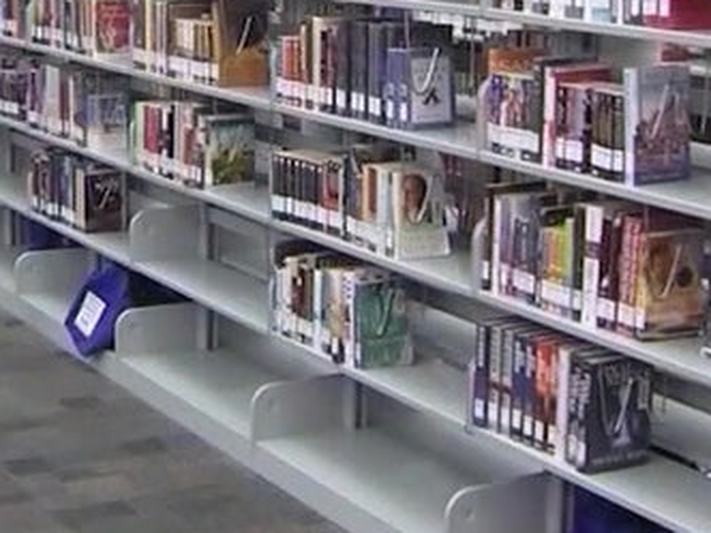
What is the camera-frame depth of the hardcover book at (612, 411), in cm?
386.5
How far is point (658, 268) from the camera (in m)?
3.738
